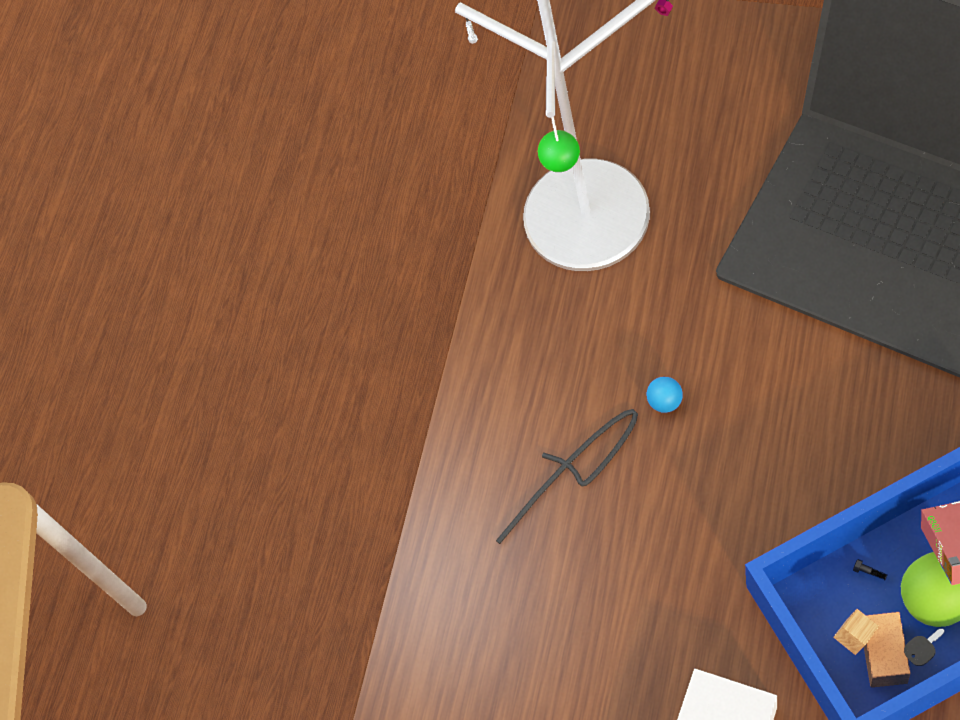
the key seen at (922, 648) range from camera: 168 centimeters
the spot at (175, 82) distance from viewpoint: 299 centimeters
the bolt seen at (868, 570) or the spot at (318, 52) in front: The bolt seen at (868, 570)
the box seen at (887, 652) distance to camera: 169 centimeters
the spot at (632, 187) z distance from camera: 200 centimeters
the spot at (155, 146) depth value: 293 centimeters
